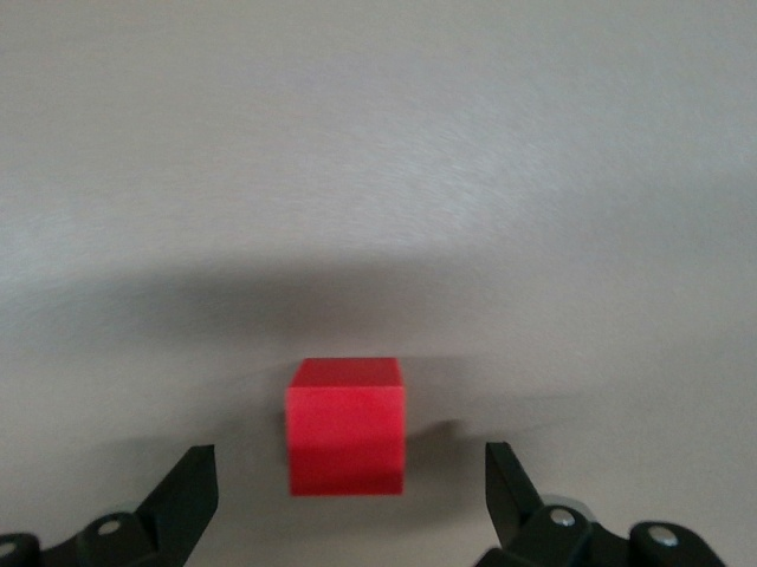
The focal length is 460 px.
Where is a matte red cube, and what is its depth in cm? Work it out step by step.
Position in the image: (345, 402)
Edges: (345, 358), (345, 494)
Span in pixels = 494 - 358 = 136 px
Real span ≈ 4.4 cm
Distance = focal length × real span / span in pixels = 460 × 4.4 / 136 = 14.9 cm
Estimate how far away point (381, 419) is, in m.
0.137
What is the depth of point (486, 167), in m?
0.161
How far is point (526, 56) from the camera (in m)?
0.158
